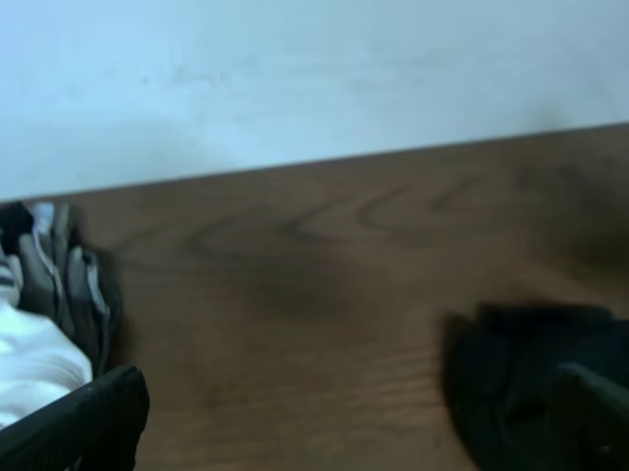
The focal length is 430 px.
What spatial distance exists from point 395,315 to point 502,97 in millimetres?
339

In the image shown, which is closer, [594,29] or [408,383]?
[408,383]

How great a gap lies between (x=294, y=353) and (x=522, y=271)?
28.9 cm

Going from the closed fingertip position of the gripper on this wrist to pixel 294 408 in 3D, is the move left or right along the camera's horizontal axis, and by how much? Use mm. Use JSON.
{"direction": "left", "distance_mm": 25}

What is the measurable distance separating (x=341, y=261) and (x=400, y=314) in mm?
91

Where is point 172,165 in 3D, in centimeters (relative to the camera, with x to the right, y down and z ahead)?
(-17.2, -8.6, 53.5)

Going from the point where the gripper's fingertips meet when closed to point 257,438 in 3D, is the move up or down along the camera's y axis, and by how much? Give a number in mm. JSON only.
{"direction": "down", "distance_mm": 149}

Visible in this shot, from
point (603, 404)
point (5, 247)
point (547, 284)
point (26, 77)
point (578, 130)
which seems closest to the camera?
point (603, 404)

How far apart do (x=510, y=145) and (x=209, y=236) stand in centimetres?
45.5

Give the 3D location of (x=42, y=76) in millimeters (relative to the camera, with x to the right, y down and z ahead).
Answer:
(-252, -148, 414)

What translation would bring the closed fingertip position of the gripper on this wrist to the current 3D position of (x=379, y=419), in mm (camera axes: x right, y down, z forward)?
(55, 140, 301)

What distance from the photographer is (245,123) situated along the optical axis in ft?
1.659

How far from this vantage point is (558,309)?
468 millimetres

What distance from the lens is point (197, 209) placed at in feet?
1.728

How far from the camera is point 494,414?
38.5cm

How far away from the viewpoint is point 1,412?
28.7 cm

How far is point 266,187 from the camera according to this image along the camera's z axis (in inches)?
21.70

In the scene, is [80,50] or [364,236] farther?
[364,236]

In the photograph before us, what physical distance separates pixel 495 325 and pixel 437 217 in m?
0.153

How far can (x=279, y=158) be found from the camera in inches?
22.25

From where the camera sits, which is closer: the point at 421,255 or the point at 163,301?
the point at 163,301

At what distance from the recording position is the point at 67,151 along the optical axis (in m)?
0.486

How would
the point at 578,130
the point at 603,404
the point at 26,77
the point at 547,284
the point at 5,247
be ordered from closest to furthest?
the point at 603,404 → the point at 5,247 → the point at 26,77 → the point at 547,284 → the point at 578,130

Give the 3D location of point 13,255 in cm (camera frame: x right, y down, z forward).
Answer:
(-25.2, 1.7, 37.7)

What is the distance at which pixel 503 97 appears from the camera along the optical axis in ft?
1.838

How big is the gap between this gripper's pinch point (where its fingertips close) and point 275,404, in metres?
0.334

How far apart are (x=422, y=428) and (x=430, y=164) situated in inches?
13.84
